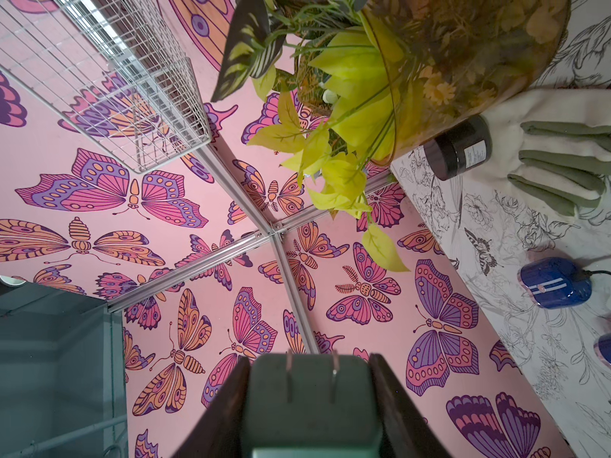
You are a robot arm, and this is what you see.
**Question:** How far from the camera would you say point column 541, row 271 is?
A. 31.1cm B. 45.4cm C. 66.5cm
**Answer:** A. 31.1cm

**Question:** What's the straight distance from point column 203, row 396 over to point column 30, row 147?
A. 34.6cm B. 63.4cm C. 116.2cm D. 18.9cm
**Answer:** B. 63.4cm

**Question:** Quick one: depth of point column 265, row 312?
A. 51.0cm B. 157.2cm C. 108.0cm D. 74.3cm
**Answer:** D. 74.3cm

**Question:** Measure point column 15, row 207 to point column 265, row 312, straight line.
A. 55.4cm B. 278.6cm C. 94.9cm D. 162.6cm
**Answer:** A. 55.4cm

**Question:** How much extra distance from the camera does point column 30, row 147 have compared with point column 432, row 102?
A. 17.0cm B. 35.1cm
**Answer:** A. 17.0cm

